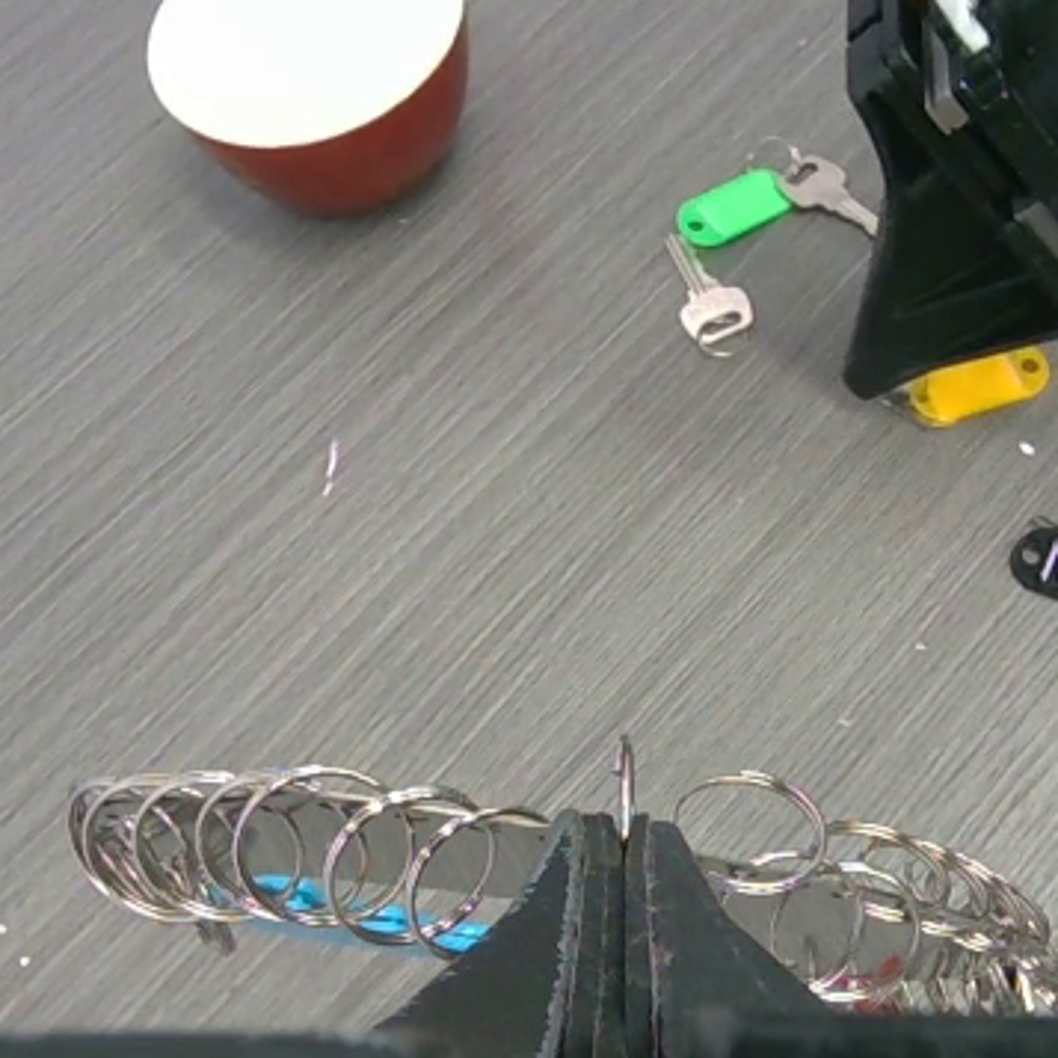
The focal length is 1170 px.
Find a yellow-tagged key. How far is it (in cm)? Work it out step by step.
Pixel: (982, 386)
Edges: (913, 408), (1048, 362)
Apparent span = sqrt((1048 - 913)^2 + (408 - 362)^2) = 143 px
True span ≈ 4.7 cm
Distance from the camera = focal length * true span / apparent span = 1170 * 4.7 / 143 = 38.5 cm
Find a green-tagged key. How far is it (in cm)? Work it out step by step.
Pixel: (745, 203)
Edges: (682, 234), (780, 185)
Apparent span = sqrt((780 - 682)^2 + (234 - 185)^2) = 110 px
True span ≈ 4.2 cm
Distance from the camera = focal length * true span / apparent span = 1170 * 4.2 / 110 = 44.7 cm
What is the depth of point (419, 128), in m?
0.41
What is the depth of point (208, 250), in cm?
45.7
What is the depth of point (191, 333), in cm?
44.3
